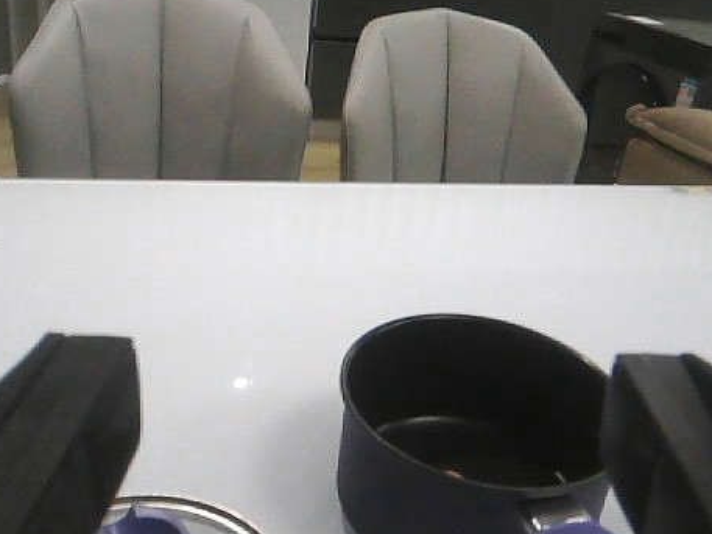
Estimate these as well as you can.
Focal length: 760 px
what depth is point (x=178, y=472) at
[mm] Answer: approximately 488 millimetres
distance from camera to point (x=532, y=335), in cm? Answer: approximately 50.6 centimetres
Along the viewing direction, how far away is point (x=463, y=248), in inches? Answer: approximately 32.9 inches
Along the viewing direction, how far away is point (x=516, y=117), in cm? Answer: approximately 141.9 centimetres
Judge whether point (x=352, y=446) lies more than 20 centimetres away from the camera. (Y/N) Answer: Y
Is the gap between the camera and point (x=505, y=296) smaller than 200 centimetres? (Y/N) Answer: Y
